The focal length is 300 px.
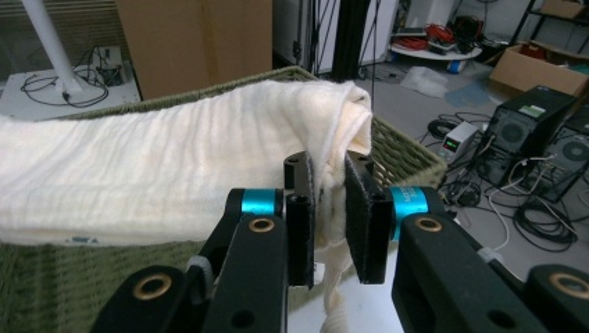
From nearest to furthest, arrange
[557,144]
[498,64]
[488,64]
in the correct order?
[557,144] < [498,64] < [488,64]

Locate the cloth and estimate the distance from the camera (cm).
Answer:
[172,172], 14.6 cm

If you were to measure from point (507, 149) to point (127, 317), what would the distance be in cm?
157.7

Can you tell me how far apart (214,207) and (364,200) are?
0.081 m

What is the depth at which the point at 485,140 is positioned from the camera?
1356mm

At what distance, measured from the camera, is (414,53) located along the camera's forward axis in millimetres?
2400

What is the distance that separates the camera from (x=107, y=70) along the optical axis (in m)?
1.774

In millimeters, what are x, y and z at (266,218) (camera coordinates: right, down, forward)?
(-6, 12, 69)

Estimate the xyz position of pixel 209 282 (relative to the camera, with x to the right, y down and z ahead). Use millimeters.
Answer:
(-17, 23, 61)

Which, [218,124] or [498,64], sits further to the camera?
[498,64]

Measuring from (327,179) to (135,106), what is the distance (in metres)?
0.312

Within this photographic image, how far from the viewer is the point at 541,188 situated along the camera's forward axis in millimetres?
1329

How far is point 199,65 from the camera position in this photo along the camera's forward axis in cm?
166.2

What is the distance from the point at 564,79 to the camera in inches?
70.70

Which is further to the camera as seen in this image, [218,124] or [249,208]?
[218,124]

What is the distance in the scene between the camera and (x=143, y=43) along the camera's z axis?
147.4cm

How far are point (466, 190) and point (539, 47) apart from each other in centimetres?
153.8

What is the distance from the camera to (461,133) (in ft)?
4.766
